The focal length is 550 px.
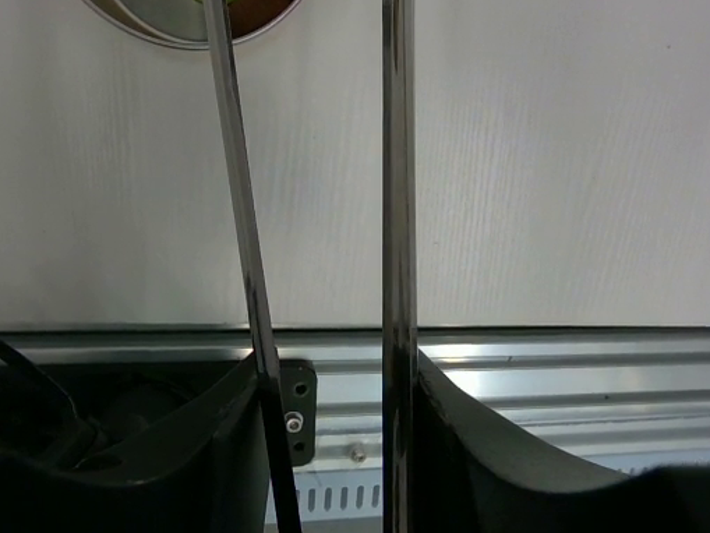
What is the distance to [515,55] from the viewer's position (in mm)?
312

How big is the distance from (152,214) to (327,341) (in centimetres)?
12.5

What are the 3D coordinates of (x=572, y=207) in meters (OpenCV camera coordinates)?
(0.134, -0.036, 0.344)

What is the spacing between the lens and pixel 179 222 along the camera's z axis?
11.71 inches

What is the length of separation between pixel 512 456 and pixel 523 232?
28.2 centimetres

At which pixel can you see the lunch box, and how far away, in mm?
(124, 3), 262 mm

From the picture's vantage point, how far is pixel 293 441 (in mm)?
340

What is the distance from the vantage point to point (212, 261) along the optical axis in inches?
12.08

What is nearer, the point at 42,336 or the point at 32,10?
the point at 32,10

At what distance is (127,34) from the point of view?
0.27 meters

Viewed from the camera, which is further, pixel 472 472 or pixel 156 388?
pixel 156 388

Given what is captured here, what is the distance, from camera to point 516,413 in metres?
0.38

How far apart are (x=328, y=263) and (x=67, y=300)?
0.486ft

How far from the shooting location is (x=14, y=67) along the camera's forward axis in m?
0.26

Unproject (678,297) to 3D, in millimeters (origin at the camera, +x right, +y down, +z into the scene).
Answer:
(221, 22, 378)

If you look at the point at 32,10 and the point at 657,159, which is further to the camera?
the point at 657,159

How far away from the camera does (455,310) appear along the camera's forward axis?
0.35 meters

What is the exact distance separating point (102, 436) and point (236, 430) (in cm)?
14.6
